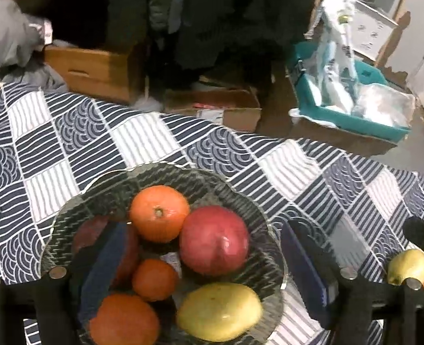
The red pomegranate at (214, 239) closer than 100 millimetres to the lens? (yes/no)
no
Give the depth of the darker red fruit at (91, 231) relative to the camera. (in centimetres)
about 20.9 centimetres
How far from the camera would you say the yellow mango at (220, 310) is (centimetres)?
about 18.8 centimetres
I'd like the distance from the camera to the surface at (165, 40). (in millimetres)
about 513 millimetres
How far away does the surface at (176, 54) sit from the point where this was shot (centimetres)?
about 48.3 centimetres
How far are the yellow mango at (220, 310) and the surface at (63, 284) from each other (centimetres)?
about 15.7 centimetres
